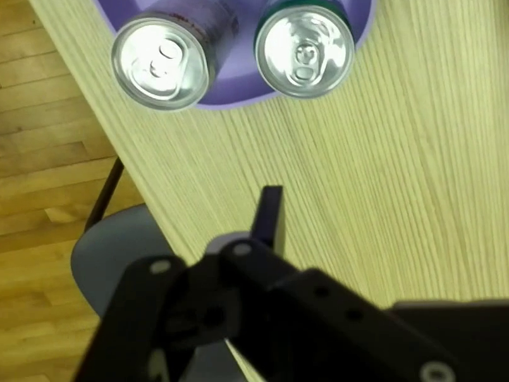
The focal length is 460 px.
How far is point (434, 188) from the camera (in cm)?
42.1
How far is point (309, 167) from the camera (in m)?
0.410
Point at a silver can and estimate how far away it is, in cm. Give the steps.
Location: (173, 44)
Opposite edges: (132, 19), (219, 68)
Size in the image = √((219 − 132)² + (68 − 19)²) = 100 px
Physical size ≈ 5.2 cm
Distance = focal length × physical size ÷ size in the image = 460 × 5.2 ÷ 100 = 23.9 cm
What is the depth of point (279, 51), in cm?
24.7
